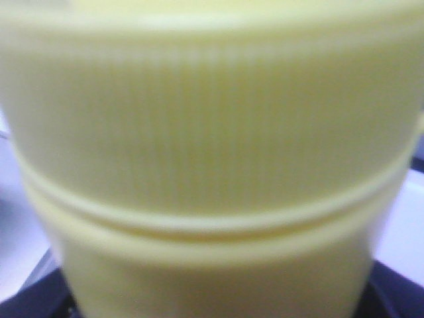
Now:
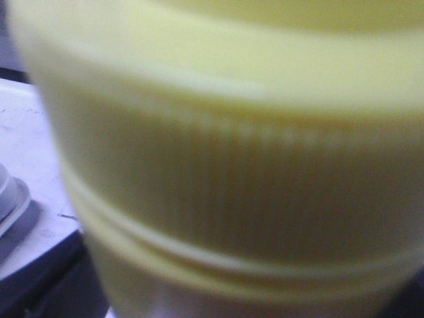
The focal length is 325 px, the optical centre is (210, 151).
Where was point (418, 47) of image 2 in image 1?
out of view
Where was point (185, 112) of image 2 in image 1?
[278, 182]
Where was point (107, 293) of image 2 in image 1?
on the gripper
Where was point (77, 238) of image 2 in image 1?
on the gripper
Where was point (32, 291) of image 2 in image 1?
on the gripper
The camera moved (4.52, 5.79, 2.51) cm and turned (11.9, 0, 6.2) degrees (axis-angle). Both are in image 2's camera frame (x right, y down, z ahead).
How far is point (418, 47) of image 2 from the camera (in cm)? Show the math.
Match in image 1: out of view, so can't triangulate
Depth ≈ 27.3 cm
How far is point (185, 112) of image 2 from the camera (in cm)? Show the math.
Match in image 1: (278, 182)
Lens distortion: small
Corrected for the turn = (278, 182) rotated by (-11.9, 0, -6.2) degrees = (288, 244)
Disparity in y = 244 − 112 = 132 px
Pixels from centre = 244 − 151 = 93 px
Depth = (focal length × move down − pixels from centre × move ahead) ÷ disparity = (325 × 5.79 − 93 × 2.51) ÷ 132 = (1881.75 − 233.43) ÷ 132 = 1648.32 ÷ 132 = 12.5 cm
